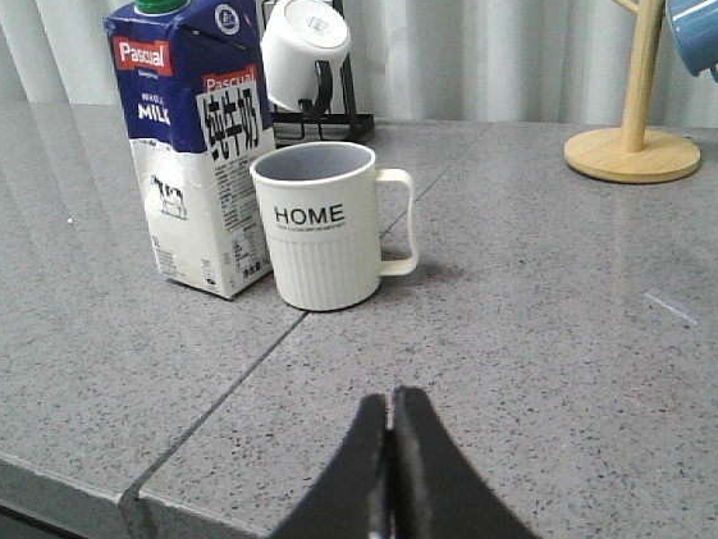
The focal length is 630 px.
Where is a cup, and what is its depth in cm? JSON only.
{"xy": [316, 193], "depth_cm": 38.7}
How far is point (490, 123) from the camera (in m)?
0.778
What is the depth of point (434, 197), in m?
0.595
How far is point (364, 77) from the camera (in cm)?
83.5
